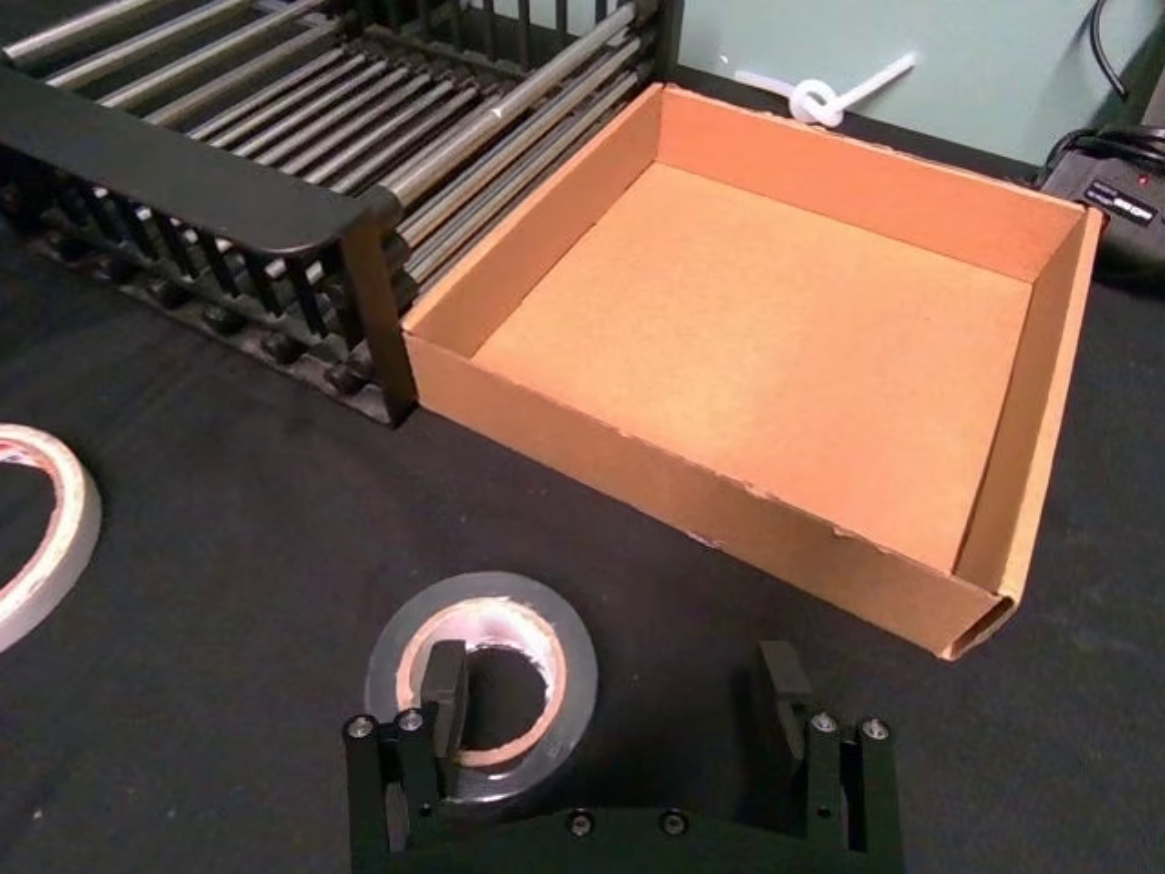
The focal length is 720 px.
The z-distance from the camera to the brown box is 0.293 metres.
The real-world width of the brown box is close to 0.203 metres.
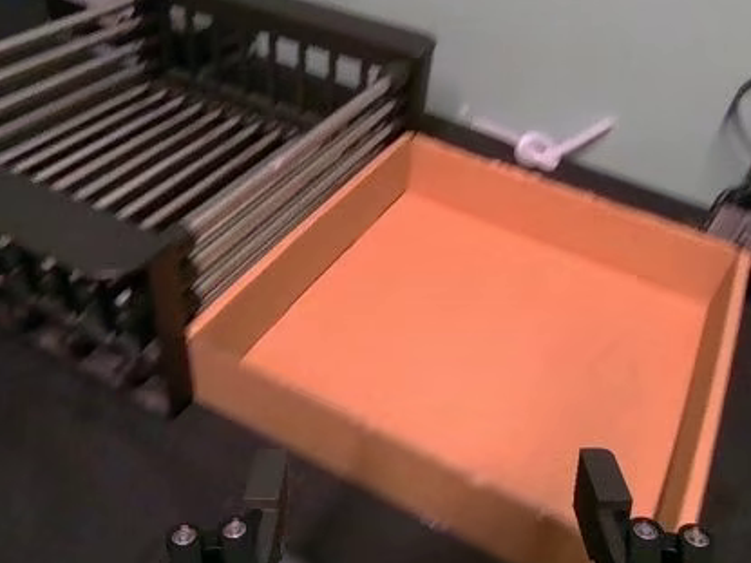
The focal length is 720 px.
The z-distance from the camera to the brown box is 0.362 metres.
